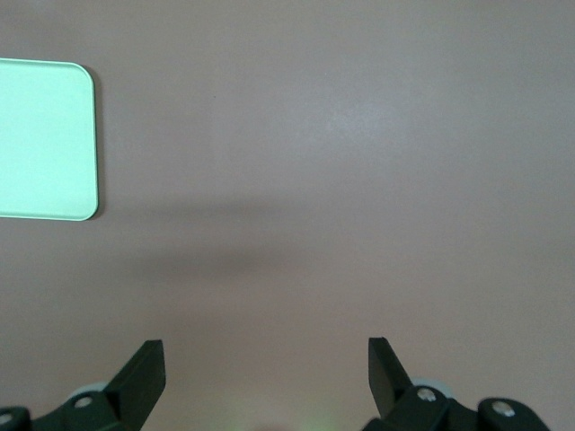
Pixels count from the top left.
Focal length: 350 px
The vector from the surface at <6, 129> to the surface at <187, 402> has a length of 601 millimeters.
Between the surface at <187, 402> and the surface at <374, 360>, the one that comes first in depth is the surface at <374, 360>.
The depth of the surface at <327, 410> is 689 millimeters.
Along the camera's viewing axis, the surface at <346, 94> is 577 millimeters out.
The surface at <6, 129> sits 592 millimeters from the camera.
